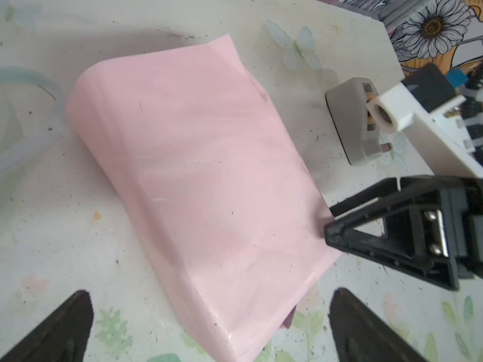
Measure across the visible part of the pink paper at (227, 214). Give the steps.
Real size ≈ 21.1 cm
Edges: (139, 55), (285, 318)
Apparent size = √((285 - 139)² + (318 - 55)²) = 301 px
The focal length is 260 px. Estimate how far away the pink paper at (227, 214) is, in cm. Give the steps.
Distance = focal length · real size / apparent size = 260 · 21.1 / 301 = 18.2 cm
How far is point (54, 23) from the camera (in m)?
0.245
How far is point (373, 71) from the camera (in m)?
0.513
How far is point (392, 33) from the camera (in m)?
0.657
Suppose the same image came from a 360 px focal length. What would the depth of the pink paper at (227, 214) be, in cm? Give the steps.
Distance = focal length · real size / apparent size = 360 · 21.1 / 301 = 25.2 cm
